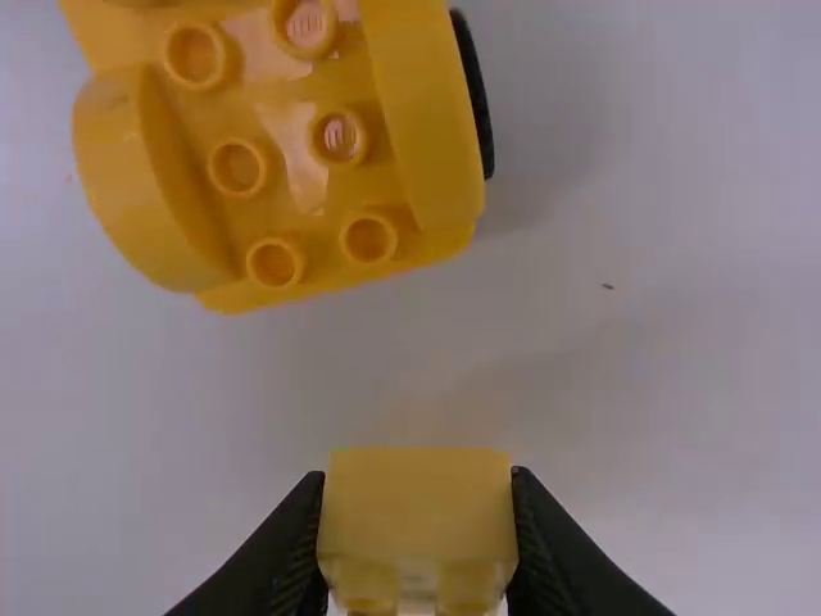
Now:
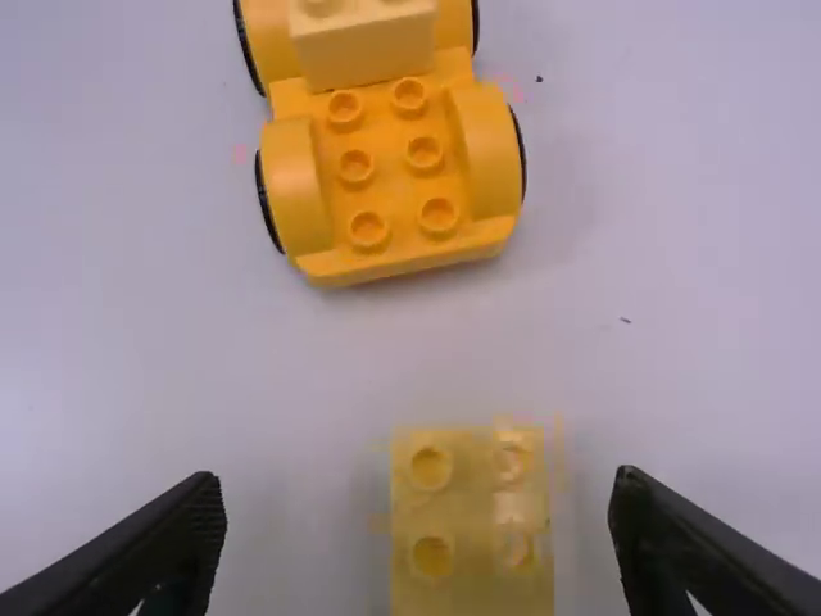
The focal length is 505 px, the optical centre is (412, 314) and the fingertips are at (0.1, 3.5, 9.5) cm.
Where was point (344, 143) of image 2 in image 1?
[214, 120]
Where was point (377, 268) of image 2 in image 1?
[297, 292]
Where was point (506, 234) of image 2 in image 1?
[464, 242]
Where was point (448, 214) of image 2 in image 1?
[382, 233]
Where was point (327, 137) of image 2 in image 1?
[188, 107]
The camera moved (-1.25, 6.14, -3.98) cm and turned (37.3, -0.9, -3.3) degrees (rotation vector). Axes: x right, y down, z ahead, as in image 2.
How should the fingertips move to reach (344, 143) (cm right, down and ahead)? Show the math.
Match in image 1: (214, 120)
Lens distortion: small
Without the rotation = (214, 120) rotated by (-37.3, 0.9, 3.3) degrees = (231, 451)
Parallax in y = 451 - 143 = 308 px
Pixels from centre = 451 - 314 = 137 px
Depth = (focal length * move down - pixels from centre * move ahead) / parallax = (505 * 6.14 - 137 * (-3.98)) / 308 = (3100.7 - (-545.26)) / 308 = 3645.96 / 308 = 11.8 cm
Right of the camera = (x - centre x) * depth / focal length = (344 - 412) * 11.8 / 505 = -1.6 cm
Down from the camera = (y - centre y) * depth / focal length = (143 - 314) * 11.8 / 505 = -4.0 cm
From the fingertips = (right, down, depth) - fingertips = (-1.6, -4.0, 11.8) - (0.1, 3.5, 9.5) = (-1.7, -7.5, 2.3) cm
Between the fingers? no
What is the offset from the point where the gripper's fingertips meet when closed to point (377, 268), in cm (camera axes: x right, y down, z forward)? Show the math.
Match in image 1: (297, 292)
Lens distortion: small
Without the rotation = (297, 292) rotated by (-37.3, 0.9, 3.3) degrees = (273, 655)
Parallax in y = 655 - 268 = 387 px
Pixels from centre = 655 - 314 = 341 px
Depth = (focal length * move down - pixels from centre * move ahead) / parallax = (505 * 6.14 - 341 * (-3.98)) / 387 = (3100.7 - (-1357.18)) / 387 = 4457.88 / 387 = 11.5 cm
Right of the camera = (x - centre x) * depth / focal length = (377 - 412) * 11.5 / 505 = -0.8 cm
Down from the camera = (y - centre y) * depth / focal length = (268 - 314) * 11.5 / 505 = -1.0 cm
From the fingertips = (right, down, depth) - fingertips = (-0.8, -1.0, 11.5) - (0.1, 3.5, 9.5) = (-0.9, -4.5, 2.0) cm
Between the fingers? no
